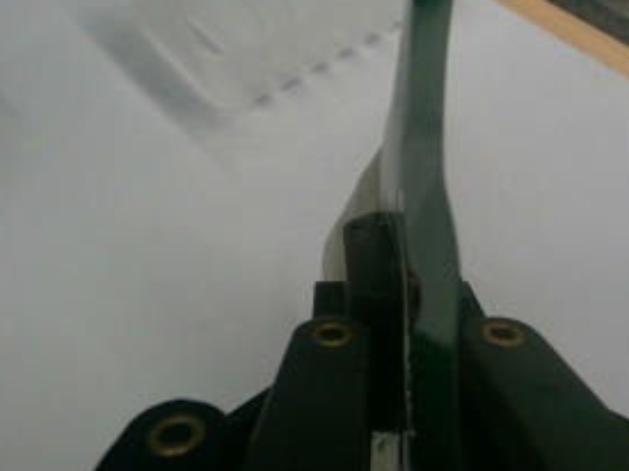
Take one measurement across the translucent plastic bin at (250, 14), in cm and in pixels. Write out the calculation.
True span ~ 16.6 cm
Edge pixels: (147, 28), (385, 28)
Span in the image = 385 - 147 = 238 px
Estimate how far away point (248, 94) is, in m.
0.313
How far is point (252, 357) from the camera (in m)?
0.244
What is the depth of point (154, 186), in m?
0.295
